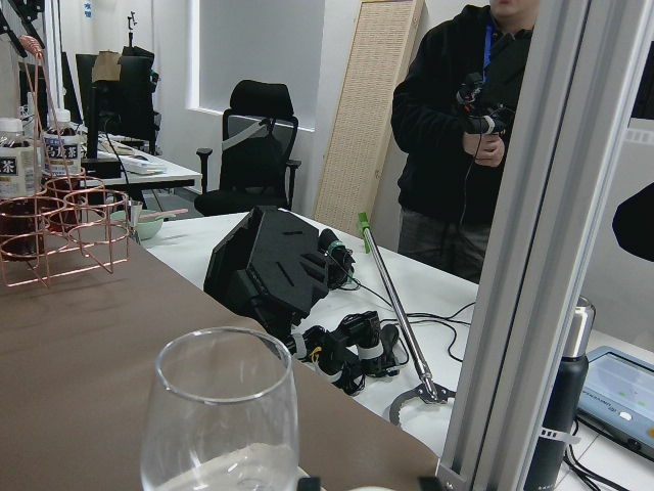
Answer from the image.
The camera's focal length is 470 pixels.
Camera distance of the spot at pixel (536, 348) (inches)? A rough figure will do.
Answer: 13 in from the camera.
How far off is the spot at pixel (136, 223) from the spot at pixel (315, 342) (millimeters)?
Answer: Close to 631 mm.
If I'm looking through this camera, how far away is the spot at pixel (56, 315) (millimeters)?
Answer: It's roughly 635 mm from the lens.
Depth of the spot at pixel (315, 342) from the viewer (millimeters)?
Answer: Around 768 mm.
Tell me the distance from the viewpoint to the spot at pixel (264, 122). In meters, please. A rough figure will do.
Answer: Looks like 3.13 m.
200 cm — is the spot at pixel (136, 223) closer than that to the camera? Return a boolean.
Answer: true
